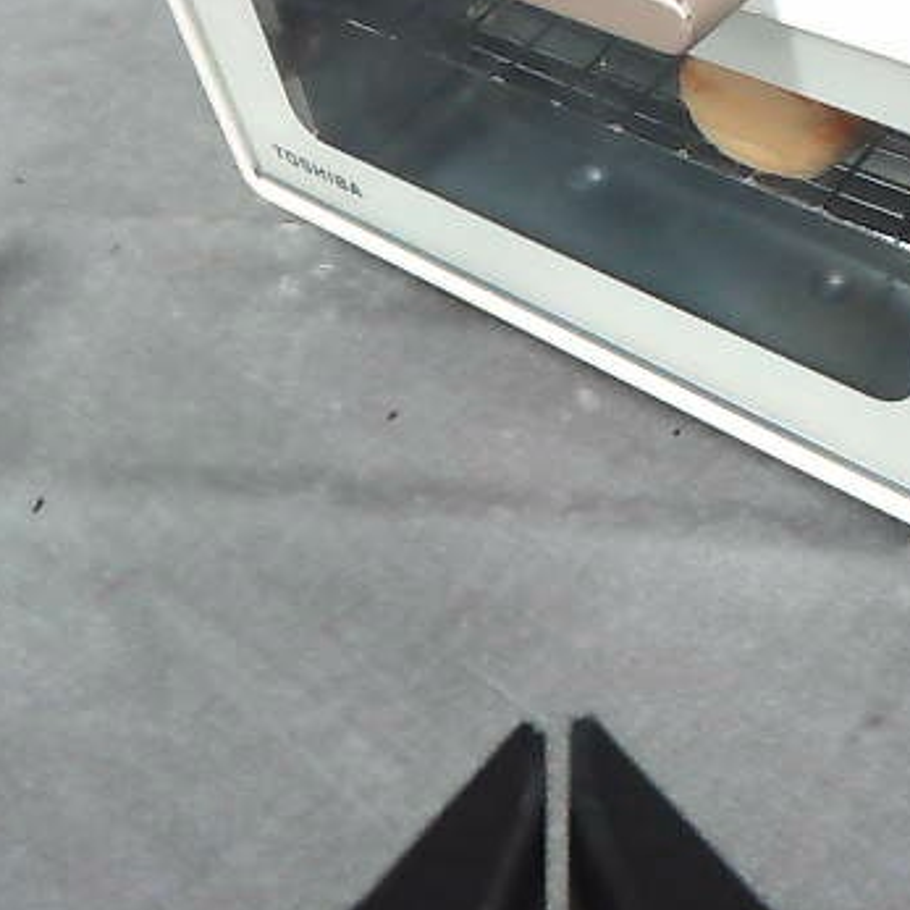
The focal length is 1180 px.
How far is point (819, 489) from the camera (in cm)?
38.0
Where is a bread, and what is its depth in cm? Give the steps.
Position in the image: (788, 119)
Endpoints: (682, 97), (842, 156)
Span in the image = √((842 - 682)² + (156 - 97)²) = 171 px
Real span ≈ 4.7 cm
Distance from the camera = focal length × real span / span in the image = 1180 × 4.7 / 171 = 32.4 cm
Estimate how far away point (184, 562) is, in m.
0.390
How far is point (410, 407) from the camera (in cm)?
41.6
